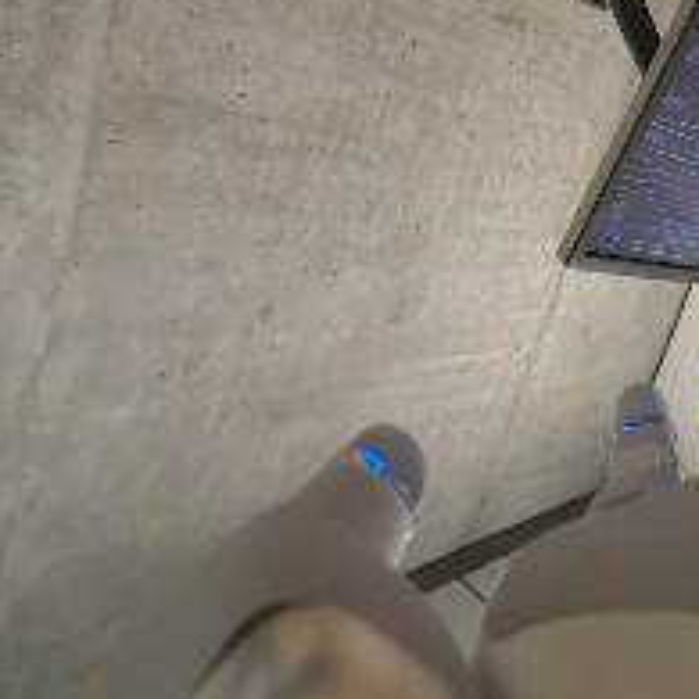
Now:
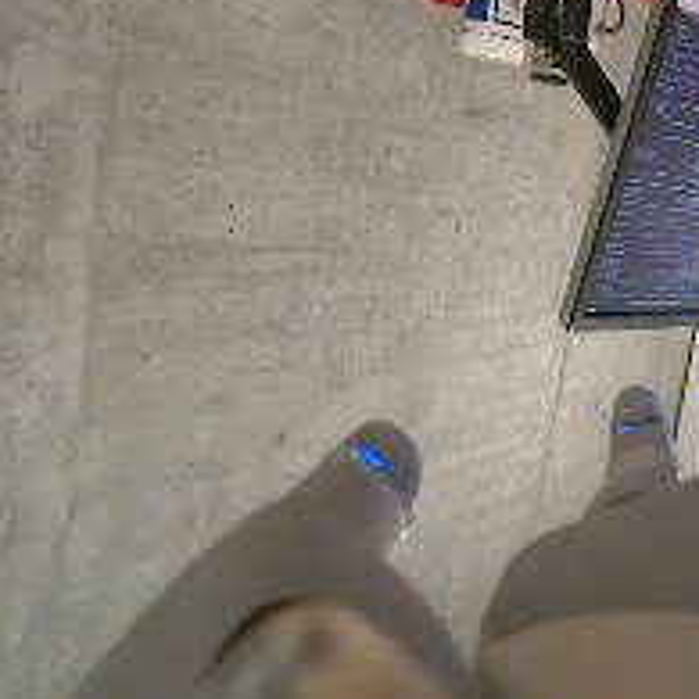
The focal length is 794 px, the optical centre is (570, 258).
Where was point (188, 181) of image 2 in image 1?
[203, 36]
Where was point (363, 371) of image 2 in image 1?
[357, 260]
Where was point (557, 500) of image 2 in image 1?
[531, 418]
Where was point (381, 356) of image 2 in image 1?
[377, 249]
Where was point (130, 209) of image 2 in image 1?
[141, 55]
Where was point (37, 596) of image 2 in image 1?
[6, 422]
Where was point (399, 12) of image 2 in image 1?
out of view
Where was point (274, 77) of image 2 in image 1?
out of view
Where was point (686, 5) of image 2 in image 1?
out of view
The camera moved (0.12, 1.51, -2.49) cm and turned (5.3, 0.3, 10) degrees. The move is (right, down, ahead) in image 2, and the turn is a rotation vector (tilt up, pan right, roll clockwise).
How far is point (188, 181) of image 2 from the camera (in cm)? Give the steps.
Match in image 1: (203, 36)
Lens distortion: small, but non-square pixels can throw off triangulation
Depth ~ 114.9 cm
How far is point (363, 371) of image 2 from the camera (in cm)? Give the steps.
Match in image 1: (357, 260)
Lens distortion: small, but non-square pixels can throw off triangulation
Depth ~ 149.1 cm
